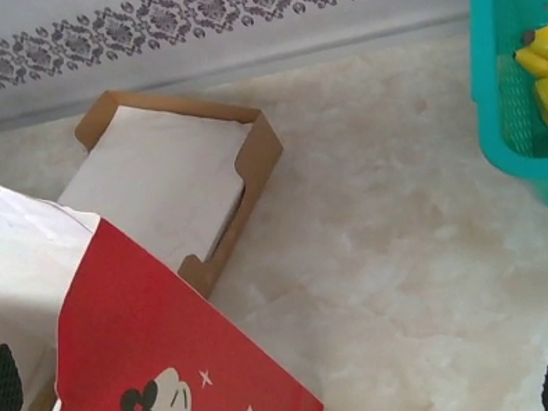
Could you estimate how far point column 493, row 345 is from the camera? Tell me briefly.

In camera coordinates, point column 493, row 345 has a depth of 368 mm.

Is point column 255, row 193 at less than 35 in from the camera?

Yep

